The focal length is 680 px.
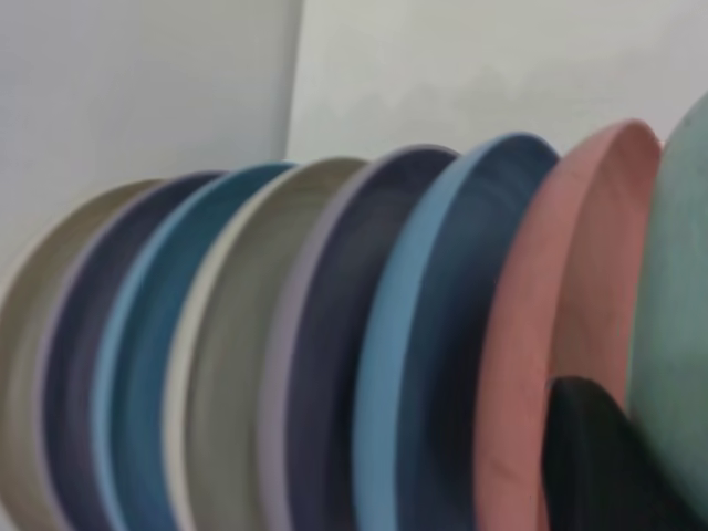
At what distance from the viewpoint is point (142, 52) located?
1.481ft

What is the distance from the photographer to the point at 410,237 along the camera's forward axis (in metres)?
0.207

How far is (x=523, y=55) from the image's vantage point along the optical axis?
1.315 feet

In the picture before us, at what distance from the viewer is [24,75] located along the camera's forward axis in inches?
15.87

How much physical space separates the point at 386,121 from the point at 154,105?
159mm

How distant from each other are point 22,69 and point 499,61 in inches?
11.09

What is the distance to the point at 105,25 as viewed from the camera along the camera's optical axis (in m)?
0.432

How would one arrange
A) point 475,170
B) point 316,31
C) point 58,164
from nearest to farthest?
1. point 475,170
2. point 58,164
3. point 316,31

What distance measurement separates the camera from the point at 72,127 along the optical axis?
0.427 metres

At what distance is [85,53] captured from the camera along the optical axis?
1.396 ft

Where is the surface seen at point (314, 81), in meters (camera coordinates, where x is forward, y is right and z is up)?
(0.481, -0.033, 0.136)

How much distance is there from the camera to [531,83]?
39.6 centimetres

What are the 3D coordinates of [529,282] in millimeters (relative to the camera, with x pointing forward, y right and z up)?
(180, 45, -2)

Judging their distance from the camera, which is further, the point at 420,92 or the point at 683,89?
the point at 420,92

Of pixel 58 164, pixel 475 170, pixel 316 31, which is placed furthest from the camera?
pixel 316 31

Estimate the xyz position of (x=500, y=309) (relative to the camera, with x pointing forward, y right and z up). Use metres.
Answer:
(0.186, 0.038, -0.010)

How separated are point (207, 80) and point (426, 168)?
0.285 metres

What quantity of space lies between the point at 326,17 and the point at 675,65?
0.238m

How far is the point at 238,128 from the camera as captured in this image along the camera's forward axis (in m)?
0.502

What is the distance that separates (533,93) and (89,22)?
0.901ft

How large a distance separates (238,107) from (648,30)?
27.8cm

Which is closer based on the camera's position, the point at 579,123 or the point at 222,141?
the point at 579,123

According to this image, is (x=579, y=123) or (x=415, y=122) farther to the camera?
(x=415, y=122)
